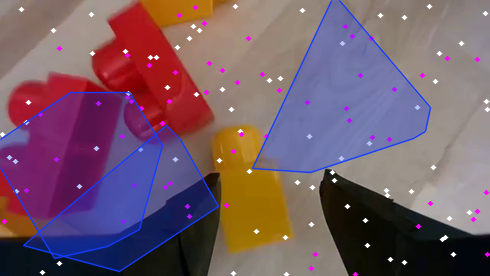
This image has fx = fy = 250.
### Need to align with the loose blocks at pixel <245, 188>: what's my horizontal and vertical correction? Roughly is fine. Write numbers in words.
Left one centimetre / down one centimetre.

